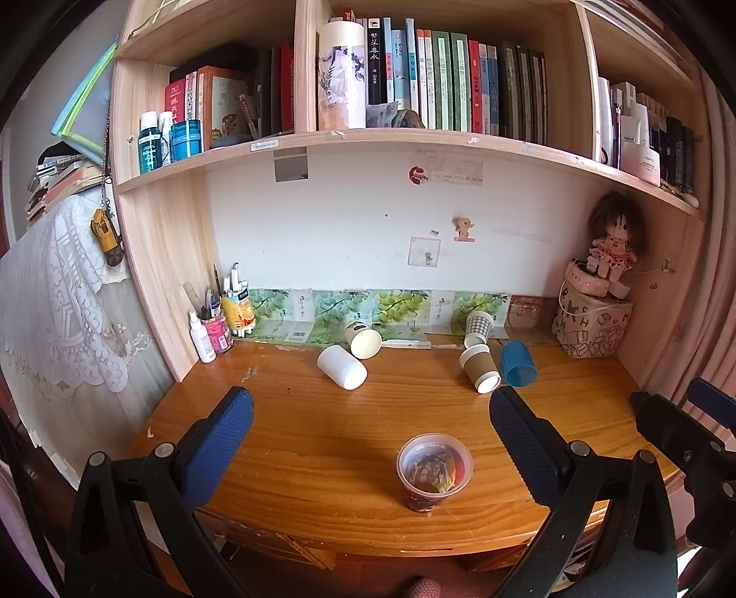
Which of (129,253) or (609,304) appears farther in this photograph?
(609,304)

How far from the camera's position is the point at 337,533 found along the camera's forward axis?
295 millimetres

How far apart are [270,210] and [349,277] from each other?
0.262 metres

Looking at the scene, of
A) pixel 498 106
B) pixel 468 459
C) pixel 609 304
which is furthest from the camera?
pixel 609 304

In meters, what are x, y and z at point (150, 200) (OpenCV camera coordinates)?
(-0.444, -0.217, 0.417)

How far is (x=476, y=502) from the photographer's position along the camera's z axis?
0.323 metres

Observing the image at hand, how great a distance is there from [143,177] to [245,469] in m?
0.513

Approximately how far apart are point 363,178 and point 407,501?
0.616 meters

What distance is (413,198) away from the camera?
596mm

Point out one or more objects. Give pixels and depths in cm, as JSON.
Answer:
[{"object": "wooden desk", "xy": [322, 428], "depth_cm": 46.5}, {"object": "blue cup", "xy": [519, 364], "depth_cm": 50.8}, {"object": "brown paper cup", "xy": [480, 369], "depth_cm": 51.7}, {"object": "white paper cup", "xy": [362, 339], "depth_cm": 61.2}, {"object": "checked cup", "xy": [477, 328], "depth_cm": 63.2}, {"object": "printed box", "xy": [594, 318], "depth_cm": 52.6}]

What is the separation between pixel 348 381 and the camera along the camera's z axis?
0.527 m

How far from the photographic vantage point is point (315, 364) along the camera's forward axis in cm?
62.1

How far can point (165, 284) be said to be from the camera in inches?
19.70

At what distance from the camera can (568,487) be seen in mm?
48

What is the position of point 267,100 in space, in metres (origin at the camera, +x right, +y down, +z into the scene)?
(-0.181, -0.372, 0.383)

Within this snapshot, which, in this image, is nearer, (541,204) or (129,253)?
(129,253)

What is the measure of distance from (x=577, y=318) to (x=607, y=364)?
178 mm

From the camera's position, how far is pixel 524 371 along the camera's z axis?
0.545 m
